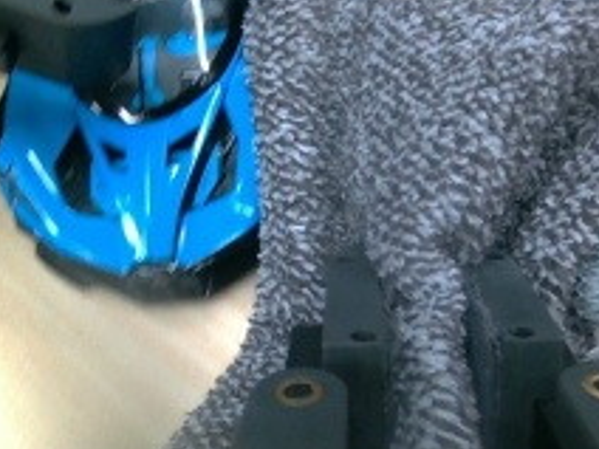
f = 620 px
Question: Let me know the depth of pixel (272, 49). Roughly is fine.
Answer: Approximately 101 millimetres.

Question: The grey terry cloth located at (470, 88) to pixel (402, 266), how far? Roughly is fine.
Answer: Approximately 27 millimetres.

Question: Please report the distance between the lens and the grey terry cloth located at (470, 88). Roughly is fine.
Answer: Approximately 87 millimetres.

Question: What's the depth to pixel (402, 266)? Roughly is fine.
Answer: Approximately 83 millimetres.

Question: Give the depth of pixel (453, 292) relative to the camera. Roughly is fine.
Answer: Approximately 81 millimetres.

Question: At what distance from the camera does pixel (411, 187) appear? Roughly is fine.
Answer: Approximately 86 millimetres.

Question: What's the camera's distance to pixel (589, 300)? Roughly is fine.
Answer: Approximately 87 millimetres.

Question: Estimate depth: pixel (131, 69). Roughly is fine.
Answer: Approximately 133 millimetres.

